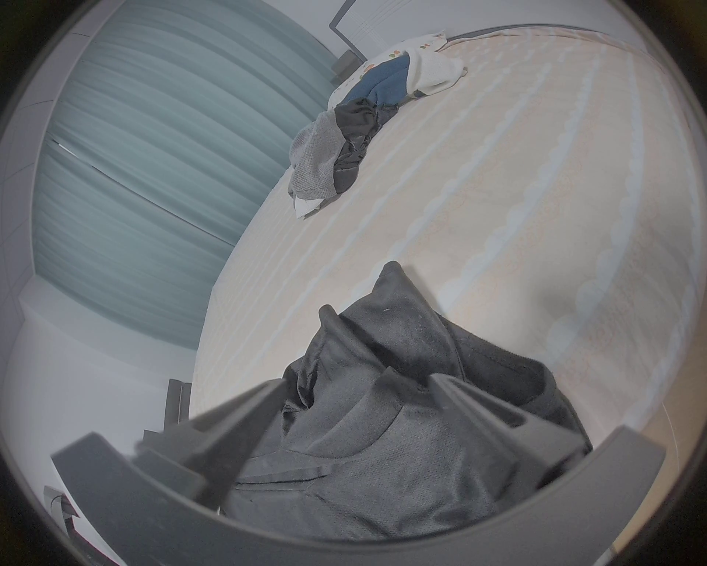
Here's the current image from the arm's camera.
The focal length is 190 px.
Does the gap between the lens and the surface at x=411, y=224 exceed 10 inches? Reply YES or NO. NO
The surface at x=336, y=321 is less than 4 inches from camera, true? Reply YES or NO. NO
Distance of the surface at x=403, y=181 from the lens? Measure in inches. 8.9
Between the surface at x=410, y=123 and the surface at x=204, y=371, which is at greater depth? surface at x=204, y=371
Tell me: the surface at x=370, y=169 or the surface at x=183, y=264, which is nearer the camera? surface at x=370, y=169
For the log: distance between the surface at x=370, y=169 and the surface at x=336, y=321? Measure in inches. 10.6
